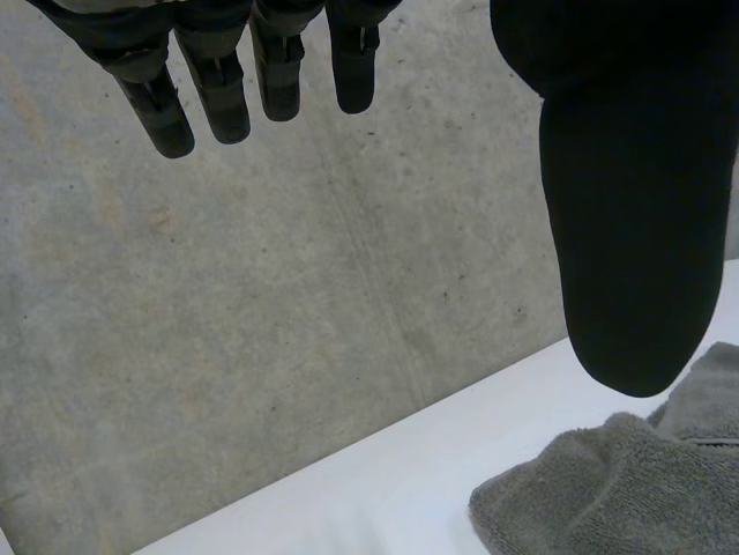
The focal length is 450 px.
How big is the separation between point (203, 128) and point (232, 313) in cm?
26.1

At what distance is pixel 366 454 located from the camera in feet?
2.121

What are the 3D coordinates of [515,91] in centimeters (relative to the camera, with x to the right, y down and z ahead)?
(23.9, -31.3, 74.4)

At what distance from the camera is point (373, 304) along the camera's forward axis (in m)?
0.693

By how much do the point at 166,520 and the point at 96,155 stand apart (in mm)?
507

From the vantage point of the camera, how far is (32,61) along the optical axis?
0.574 metres

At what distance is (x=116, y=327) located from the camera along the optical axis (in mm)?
606

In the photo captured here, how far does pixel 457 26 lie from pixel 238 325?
0.576 m

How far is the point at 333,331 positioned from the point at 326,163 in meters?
0.249

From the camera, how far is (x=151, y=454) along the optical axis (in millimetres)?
620

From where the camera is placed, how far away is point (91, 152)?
0.594m

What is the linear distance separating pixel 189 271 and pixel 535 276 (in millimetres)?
544

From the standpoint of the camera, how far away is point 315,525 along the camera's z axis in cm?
54.4

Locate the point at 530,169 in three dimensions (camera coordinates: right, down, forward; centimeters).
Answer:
(26.7, -18.7, 75.5)

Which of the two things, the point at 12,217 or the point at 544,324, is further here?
the point at 544,324

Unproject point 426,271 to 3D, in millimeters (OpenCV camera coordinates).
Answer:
(88, -16, 713)

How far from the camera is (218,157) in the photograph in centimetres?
63.3

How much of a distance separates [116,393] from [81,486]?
0.130 meters

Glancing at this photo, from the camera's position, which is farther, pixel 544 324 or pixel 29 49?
pixel 544 324

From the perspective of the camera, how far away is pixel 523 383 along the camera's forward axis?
27.05 inches
